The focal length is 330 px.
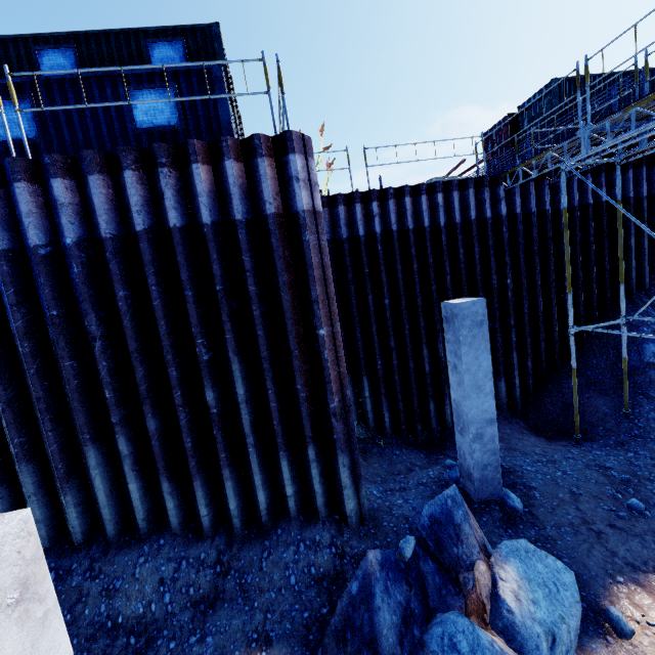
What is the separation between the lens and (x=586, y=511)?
643 cm

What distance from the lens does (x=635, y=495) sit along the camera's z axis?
659 cm

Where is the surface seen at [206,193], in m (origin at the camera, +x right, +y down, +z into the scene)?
(-1.89, -2.08, 5.11)

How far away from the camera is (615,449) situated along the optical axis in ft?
26.8

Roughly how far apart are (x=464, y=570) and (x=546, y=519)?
3.19 meters

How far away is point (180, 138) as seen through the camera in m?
7.20

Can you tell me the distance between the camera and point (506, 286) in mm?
10328

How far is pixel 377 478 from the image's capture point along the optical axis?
27.4 feet

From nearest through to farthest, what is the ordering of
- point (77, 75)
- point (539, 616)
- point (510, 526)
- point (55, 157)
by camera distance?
point (539, 616) → point (55, 157) → point (510, 526) → point (77, 75)

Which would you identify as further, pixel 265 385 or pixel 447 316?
pixel 447 316

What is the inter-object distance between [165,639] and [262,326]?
4754 millimetres

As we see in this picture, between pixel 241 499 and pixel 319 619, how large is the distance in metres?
2.13

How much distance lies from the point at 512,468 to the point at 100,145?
12.0 meters

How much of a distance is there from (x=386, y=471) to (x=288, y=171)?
758 cm

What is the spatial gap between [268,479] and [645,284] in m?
13.5

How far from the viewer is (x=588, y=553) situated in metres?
5.56

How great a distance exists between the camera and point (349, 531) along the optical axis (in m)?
6.02

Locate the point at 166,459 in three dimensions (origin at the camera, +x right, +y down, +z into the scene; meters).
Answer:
(-2.71, 2.21, 5.50)

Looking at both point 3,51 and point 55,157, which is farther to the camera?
point 3,51

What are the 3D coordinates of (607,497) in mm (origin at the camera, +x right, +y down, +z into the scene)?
(5706, 3473, 6676)

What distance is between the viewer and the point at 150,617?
193 inches

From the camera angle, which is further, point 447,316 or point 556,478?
point 556,478

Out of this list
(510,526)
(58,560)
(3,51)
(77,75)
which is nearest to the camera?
(58,560)
